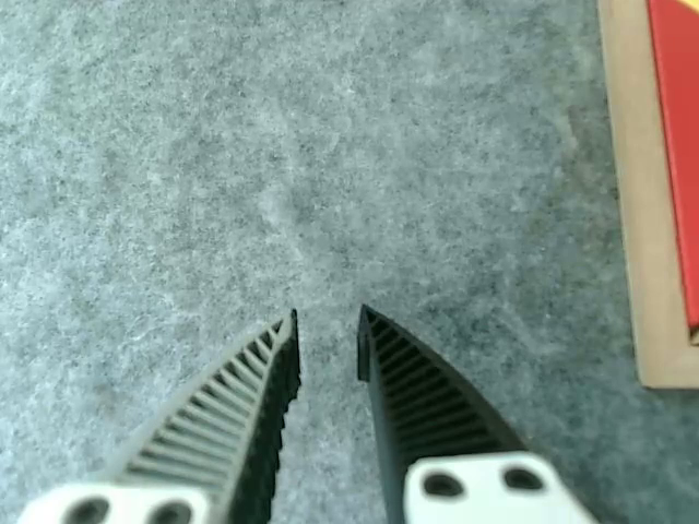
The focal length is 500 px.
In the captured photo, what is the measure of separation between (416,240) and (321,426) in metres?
0.07

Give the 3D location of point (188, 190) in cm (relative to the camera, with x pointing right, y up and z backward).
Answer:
(-5.8, 2.5, -19.4)

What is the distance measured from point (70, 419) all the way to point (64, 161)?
0.10 metres

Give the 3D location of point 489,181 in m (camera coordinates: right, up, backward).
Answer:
(0.055, 0.027, -0.180)

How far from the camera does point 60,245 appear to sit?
0.20 m

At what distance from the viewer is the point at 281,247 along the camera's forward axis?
187mm

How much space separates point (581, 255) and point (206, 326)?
137 millimetres

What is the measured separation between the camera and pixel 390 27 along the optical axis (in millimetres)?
192

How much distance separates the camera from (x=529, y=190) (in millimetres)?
178

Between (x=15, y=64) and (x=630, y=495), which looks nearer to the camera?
(x=630, y=495)

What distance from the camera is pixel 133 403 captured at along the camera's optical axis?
0.610 feet

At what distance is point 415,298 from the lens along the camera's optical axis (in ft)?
0.59

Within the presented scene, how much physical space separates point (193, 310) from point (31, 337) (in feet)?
0.22

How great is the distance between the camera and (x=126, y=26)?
0.675ft

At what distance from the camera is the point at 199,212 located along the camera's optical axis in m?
0.19

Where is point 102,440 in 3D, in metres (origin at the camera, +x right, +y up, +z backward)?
(-0.088, -0.069, -0.187)

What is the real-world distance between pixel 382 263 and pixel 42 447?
0.15 metres

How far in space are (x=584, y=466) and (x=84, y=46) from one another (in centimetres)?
24.8

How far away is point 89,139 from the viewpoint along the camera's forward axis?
20.3 cm
